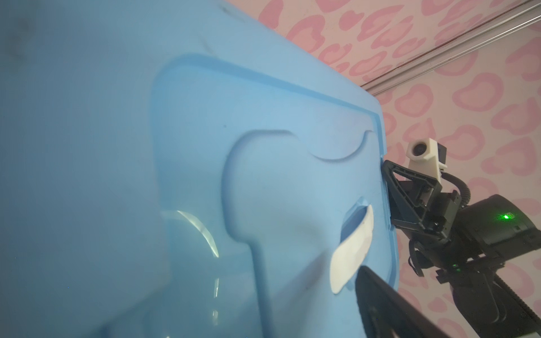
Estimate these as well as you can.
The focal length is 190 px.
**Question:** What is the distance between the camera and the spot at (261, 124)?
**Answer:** 9.4 cm or so.

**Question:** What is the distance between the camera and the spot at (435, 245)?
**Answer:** 27.0 cm or so.

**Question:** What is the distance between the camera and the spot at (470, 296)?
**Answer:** 24.3 cm or so.

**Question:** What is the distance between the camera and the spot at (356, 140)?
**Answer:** 20.2 cm or so.

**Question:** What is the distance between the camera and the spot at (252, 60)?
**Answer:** 8.8 cm or so.

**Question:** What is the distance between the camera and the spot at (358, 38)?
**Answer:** 31.3 cm or so.

